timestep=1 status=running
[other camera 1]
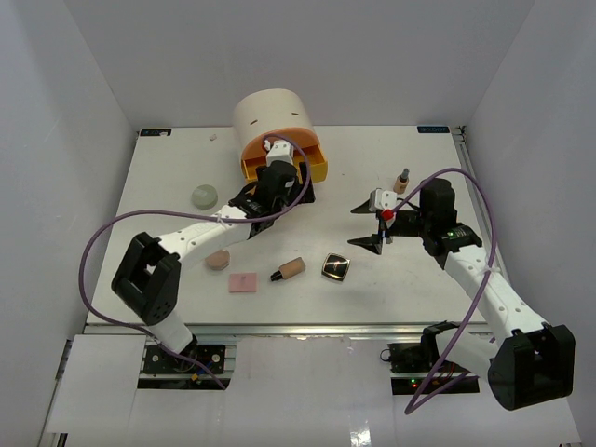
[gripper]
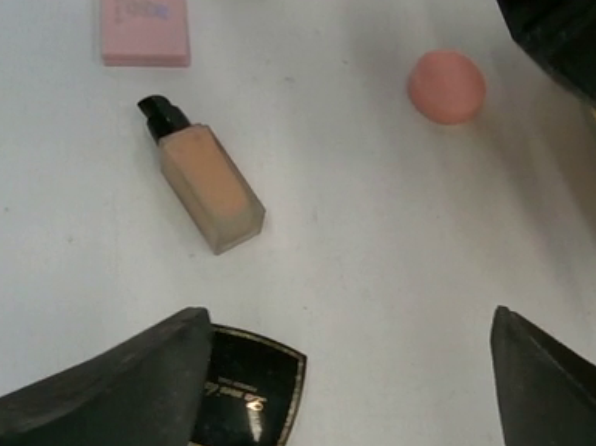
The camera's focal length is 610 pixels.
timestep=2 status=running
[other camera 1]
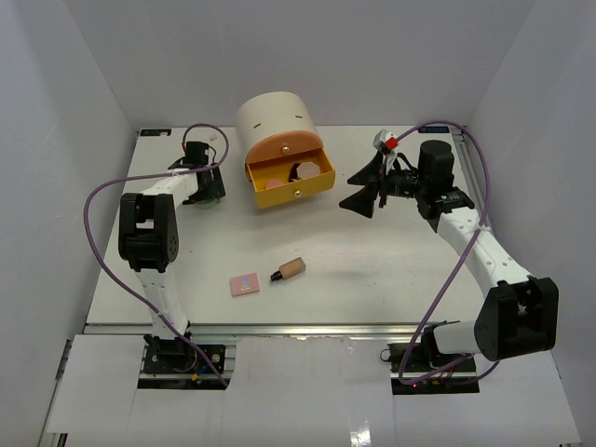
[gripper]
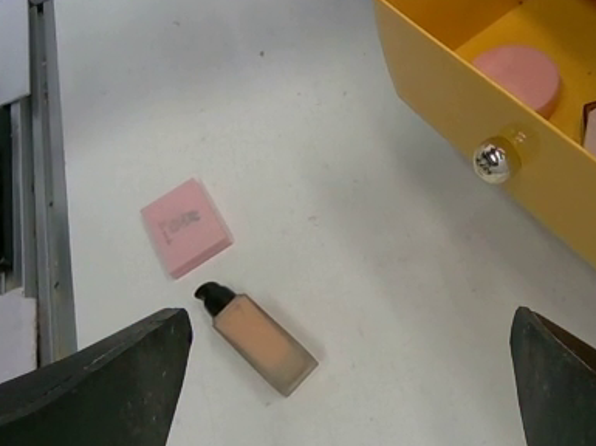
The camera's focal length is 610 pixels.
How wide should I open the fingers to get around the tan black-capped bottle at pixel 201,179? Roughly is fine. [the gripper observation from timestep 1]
4 centimeters.
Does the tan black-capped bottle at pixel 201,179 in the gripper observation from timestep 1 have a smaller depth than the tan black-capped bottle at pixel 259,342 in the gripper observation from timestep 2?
Yes.
